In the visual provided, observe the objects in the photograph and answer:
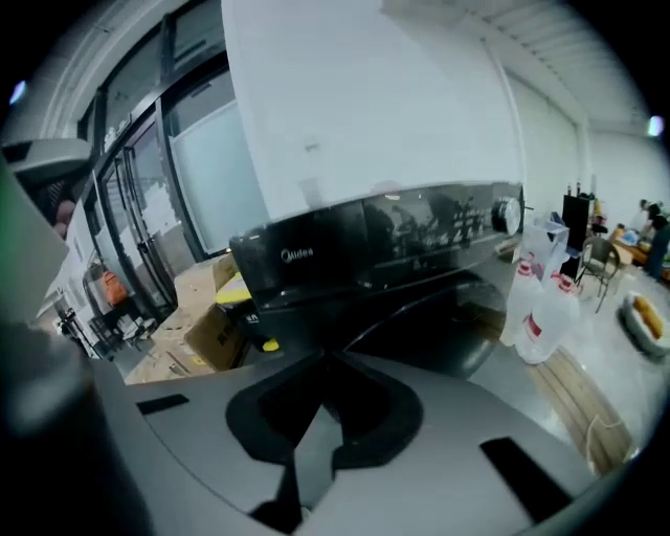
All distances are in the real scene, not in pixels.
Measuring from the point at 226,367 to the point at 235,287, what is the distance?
1.736 ft

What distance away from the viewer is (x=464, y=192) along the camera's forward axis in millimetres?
164

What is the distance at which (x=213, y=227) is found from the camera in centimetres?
118.8

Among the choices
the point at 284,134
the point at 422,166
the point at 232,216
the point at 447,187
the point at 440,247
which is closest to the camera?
the point at 447,187

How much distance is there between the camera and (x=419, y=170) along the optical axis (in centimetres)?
80.8

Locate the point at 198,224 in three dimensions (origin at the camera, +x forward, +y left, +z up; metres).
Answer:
(1.165, 1.229, 0.436)

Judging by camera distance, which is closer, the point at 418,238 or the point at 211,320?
the point at 418,238

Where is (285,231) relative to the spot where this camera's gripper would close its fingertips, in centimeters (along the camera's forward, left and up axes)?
(9.0, 5.4, 10.5)

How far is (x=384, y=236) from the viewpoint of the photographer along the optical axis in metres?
0.195

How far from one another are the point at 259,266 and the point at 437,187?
0.871 feet

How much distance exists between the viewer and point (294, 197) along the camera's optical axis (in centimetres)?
86.3

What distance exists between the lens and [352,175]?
0.823m

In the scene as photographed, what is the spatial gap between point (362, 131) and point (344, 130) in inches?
3.97

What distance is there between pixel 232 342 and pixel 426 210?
1232mm

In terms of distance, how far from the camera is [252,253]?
0.211 m

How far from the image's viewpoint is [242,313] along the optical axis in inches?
32.34

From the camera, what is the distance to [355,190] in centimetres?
86.1

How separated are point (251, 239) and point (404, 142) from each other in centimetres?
104.7

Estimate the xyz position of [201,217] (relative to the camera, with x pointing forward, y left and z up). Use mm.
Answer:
(1136, 1169, 490)

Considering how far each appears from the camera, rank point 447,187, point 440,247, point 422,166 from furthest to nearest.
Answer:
point 422,166, point 440,247, point 447,187

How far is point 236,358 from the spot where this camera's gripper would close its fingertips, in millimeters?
1166

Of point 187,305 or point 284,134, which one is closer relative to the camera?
point 284,134

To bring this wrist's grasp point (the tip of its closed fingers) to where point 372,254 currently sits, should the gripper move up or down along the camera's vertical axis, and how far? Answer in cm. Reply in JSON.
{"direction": "up", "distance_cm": 7.6}

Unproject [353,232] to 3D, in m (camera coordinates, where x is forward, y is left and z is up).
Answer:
(0.195, -0.027, 0.049)

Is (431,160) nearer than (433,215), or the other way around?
(433,215)

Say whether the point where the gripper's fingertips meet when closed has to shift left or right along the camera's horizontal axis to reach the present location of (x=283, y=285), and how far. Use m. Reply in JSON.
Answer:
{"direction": "left", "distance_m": 0.067}

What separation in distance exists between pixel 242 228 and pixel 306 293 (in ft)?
4.199
